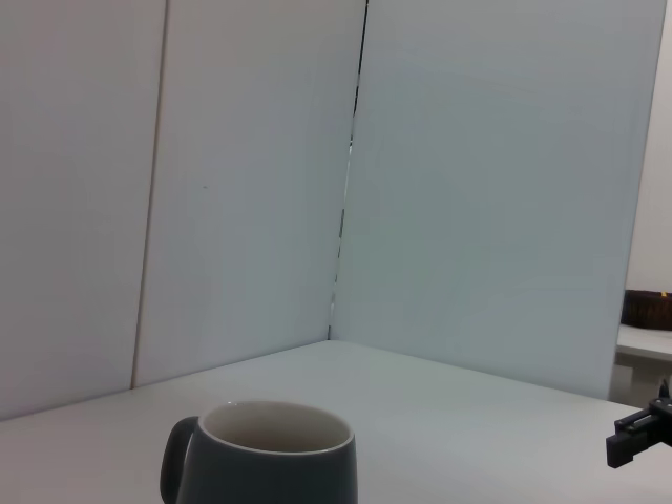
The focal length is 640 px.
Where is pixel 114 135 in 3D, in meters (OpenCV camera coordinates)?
(-0.190, -0.106, 0.572)

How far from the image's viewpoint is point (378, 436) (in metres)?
0.585

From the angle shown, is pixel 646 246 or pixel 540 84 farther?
pixel 646 246

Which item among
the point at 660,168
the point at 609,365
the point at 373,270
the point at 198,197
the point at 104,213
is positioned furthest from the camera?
the point at 660,168

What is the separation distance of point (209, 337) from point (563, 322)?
1.507ft

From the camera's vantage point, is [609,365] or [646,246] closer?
[609,365]

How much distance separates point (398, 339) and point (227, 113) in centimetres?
43.7

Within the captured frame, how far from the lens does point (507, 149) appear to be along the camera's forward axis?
87.6cm

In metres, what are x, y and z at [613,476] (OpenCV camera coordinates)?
(0.241, 0.188, 0.547)

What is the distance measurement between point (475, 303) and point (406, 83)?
336 mm

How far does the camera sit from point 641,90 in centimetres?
79.8

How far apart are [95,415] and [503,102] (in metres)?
0.643

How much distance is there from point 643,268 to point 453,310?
1392 mm

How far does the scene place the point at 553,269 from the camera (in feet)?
2.794

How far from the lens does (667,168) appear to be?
78.89 inches

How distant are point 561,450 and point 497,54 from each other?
53.6 cm

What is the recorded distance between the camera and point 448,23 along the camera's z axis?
0.910 metres

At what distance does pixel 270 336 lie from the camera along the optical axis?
84.9cm

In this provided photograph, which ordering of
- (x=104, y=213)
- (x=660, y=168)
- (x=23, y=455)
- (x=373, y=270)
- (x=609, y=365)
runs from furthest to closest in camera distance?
(x=660, y=168)
(x=373, y=270)
(x=609, y=365)
(x=104, y=213)
(x=23, y=455)

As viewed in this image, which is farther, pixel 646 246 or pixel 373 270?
pixel 646 246

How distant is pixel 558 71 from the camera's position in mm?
843

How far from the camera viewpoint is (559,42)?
0.841 m

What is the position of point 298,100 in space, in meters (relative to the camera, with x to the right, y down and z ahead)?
(-0.039, -0.200, 0.829)
